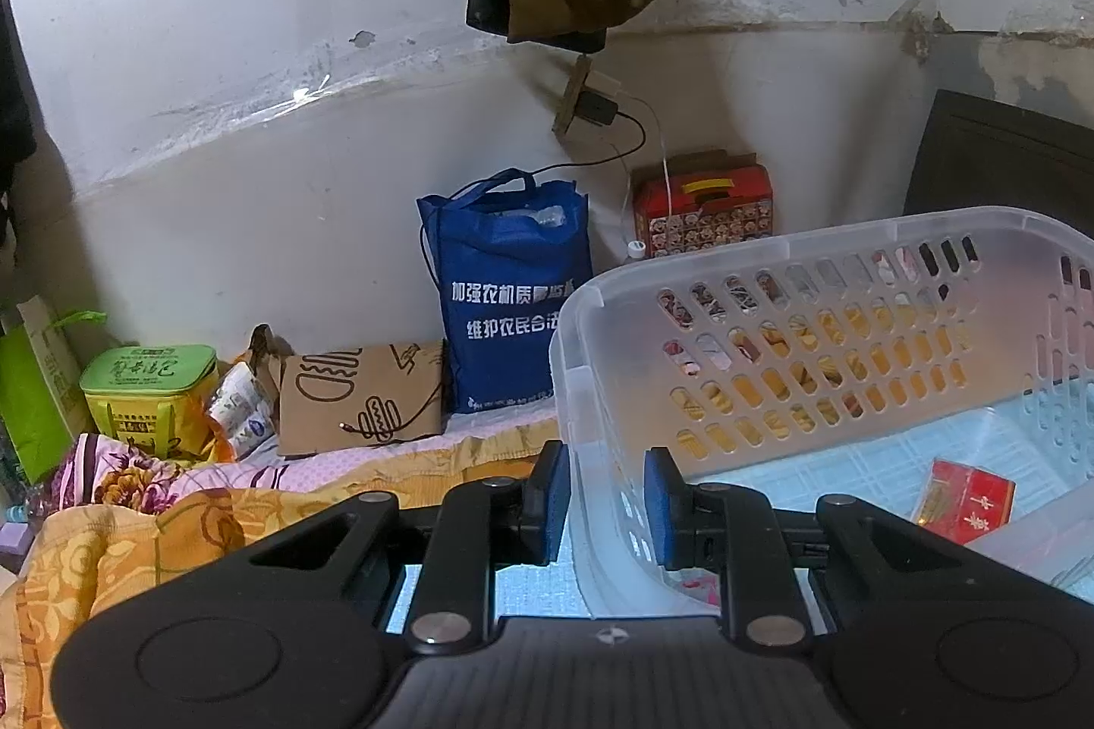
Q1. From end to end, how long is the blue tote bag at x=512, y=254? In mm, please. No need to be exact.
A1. Around 380 millimetres long.

